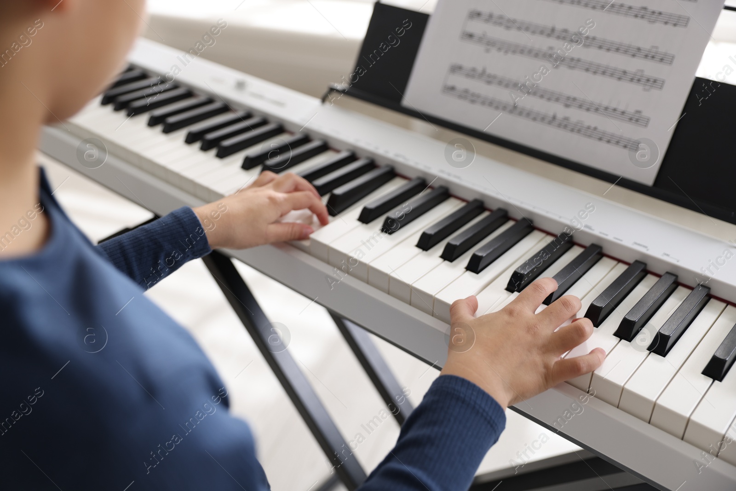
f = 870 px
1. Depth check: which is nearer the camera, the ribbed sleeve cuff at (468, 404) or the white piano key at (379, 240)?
The ribbed sleeve cuff
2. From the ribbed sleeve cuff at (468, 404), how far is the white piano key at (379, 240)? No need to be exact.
22cm
